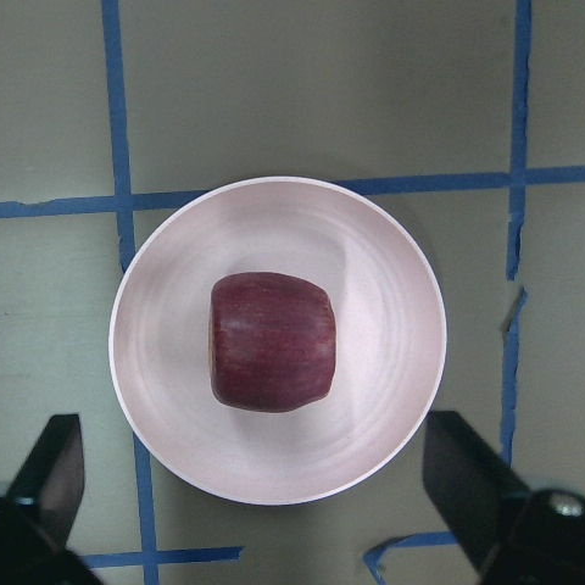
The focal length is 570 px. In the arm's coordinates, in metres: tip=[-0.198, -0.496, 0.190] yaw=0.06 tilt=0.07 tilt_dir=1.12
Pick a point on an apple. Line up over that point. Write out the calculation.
Apple: pixel (272, 323)
Going straight down, the gripper lands at: (232, 331)
Gap right in the image: about 0.020 m
Gap up in the image: about 0.004 m
Image right, in the arm's axes = (cos(yaw), sin(yaw)) = (cos(0.06), sin(0.06)) = (0.998, 0.060)
Image up, in the arm's axes = (-sin(yaw), cos(yaw)) = (-0.060, 0.998)
Move = gap right * image right + gap up * image up = 0.020 * (0.998, 0.060) + 0.004 * (-0.060, 0.998) = (0.020, 0.005) m
Goal = tip + move = (-0.198, -0.496) + (0.020, 0.005) = (-0.178, -0.491) m
Length of the move = sqrt(0.020^2 + 0.005^2) = 0.021 m
Lined up before moving (within 0.02 m)? 0.021 >= 0.02, so no
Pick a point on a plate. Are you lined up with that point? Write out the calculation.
Plate: pixel (311, 230)
Going straight down, the gripper lands at: (232, 331)
Gap right in the image: about 0.052 m
Gap up in the image: about 0.045 m
Image right, in the arm's axes = (cos(yaw), sin(yaw)) = (cos(0.06), sin(0.06)) = (0.998, 0.060)
Image up, in the arm's axes = (-sin(yaw), cos(yaw)) = (-0.060, 0.998)
Move = gap right * image right + gap up * image up = 0.052 * (0.998, 0.060) + 0.045 * (-0.060, 0.998) = (0.049, 0.048) m
Goal = tip + move = (-0.198, -0.496) + (0.049, 0.048) = (-0.149, -0.448) m
Length of the move = sqrt(0.049^2 + 0.048^2) = 0.069 m
Lined up (within 0.02 m)? 0.069 >= 0.02, so no
